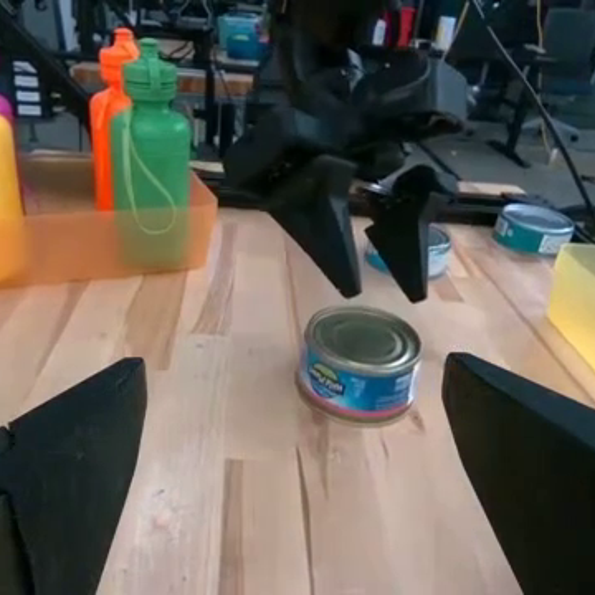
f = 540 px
Query: Is the breadth of the low round can located at (362, 364) smaller than 20 cm?
a: Yes b: No
Result: a
Query: The low round can located at (362, 364) is how far from the camera?
a: 34.7 cm b: 20.2 cm
Result: a
